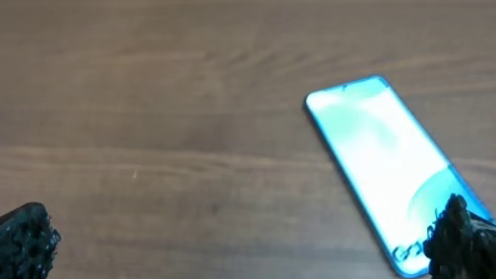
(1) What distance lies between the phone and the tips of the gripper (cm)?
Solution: about 22.3 cm
